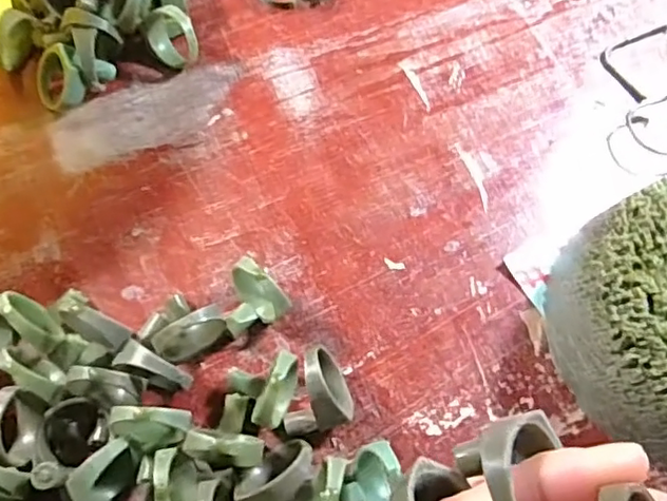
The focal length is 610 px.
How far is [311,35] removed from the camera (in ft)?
0.99

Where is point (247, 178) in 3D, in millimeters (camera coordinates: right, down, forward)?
(-37, -32, 270)

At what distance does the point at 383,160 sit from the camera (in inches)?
10.80

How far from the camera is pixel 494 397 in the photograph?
0.23 meters

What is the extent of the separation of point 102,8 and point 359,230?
156mm

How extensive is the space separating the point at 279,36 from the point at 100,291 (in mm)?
148

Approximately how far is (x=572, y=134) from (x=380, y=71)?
95 millimetres

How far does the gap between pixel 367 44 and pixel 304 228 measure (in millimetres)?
103

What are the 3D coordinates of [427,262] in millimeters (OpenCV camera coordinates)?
(40, 5, 256)

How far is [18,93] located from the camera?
29.0cm

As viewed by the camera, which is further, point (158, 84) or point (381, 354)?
point (158, 84)

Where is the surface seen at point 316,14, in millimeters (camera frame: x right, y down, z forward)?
(-8, -118, 306)

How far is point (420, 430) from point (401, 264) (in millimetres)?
67

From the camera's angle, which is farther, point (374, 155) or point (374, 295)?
point (374, 155)

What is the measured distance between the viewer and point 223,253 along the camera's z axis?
0.840ft

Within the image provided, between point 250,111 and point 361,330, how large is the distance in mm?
114

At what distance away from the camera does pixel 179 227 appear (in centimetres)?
26.0

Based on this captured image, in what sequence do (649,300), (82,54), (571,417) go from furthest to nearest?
(82,54)
(571,417)
(649,300)

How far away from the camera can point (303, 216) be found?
263 mm

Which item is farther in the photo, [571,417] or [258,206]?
[258,206]

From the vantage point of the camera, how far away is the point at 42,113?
0.28m

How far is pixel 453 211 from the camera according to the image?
0.27m

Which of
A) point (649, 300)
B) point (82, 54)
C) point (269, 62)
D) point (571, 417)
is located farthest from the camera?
point (269, 62)
